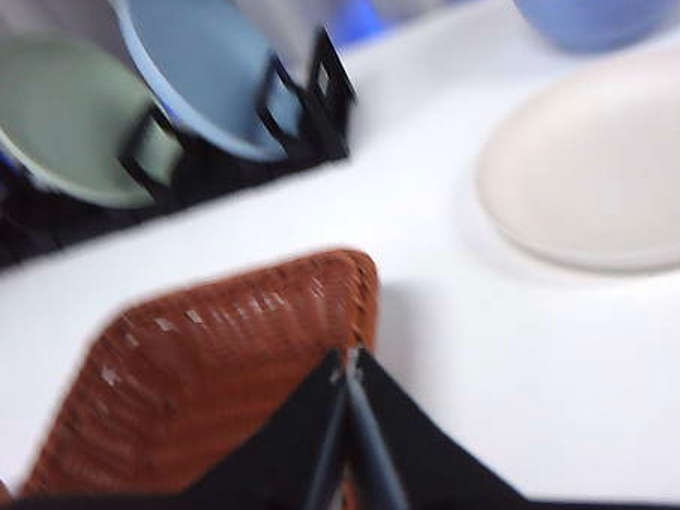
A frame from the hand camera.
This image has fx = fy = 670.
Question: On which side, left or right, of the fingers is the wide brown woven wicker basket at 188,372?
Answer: left

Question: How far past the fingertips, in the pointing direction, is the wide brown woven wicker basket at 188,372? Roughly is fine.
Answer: 29 cm

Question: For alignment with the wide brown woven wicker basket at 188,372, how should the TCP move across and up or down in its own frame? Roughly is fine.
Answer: left by 11 cm / down by 18 cm

